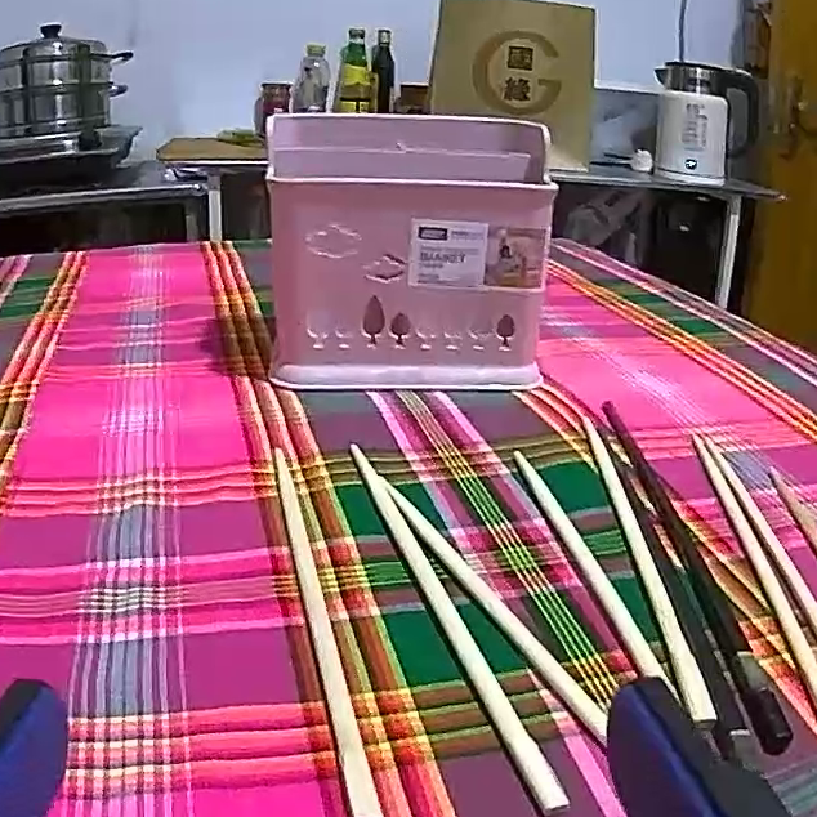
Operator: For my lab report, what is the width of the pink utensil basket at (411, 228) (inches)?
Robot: About 5.4 in
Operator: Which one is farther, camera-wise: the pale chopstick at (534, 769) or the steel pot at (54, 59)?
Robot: The steel pot
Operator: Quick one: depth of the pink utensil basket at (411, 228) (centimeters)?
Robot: About 37.3 cm
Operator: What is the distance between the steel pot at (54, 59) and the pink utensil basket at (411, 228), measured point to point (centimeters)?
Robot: About 120.0 cm
